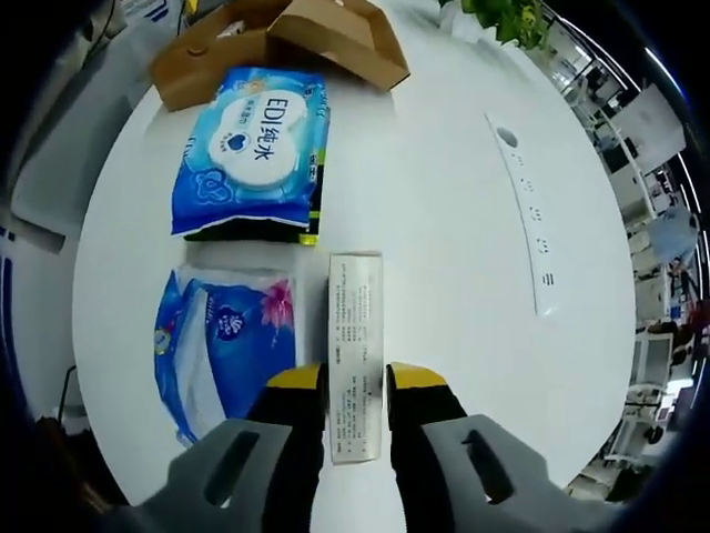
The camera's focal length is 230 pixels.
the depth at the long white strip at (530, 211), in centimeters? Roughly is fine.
Somewhere near 23 centimeters.
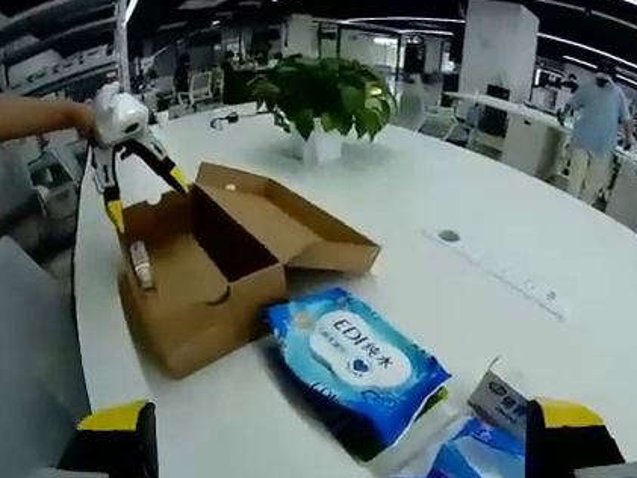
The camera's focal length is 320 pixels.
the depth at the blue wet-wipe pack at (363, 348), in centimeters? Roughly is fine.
Somewhere near 29 centimeters.
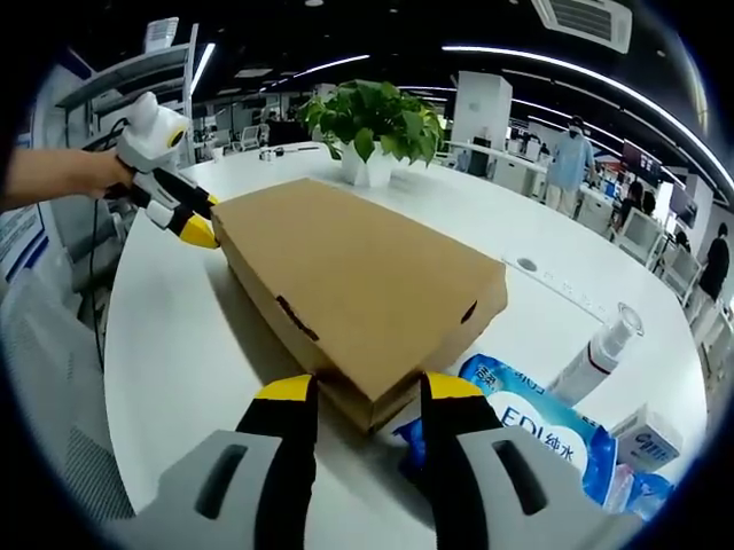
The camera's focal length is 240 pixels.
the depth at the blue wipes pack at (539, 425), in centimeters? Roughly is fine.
Somewhere near 11 centimeters.
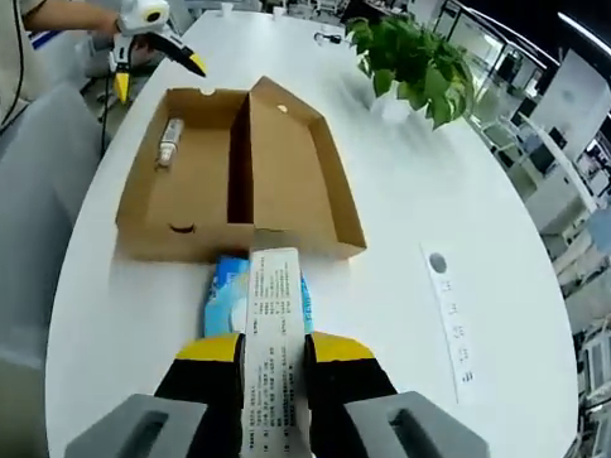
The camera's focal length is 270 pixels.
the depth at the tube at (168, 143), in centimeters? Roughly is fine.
Somewhere near 38 centimeters.
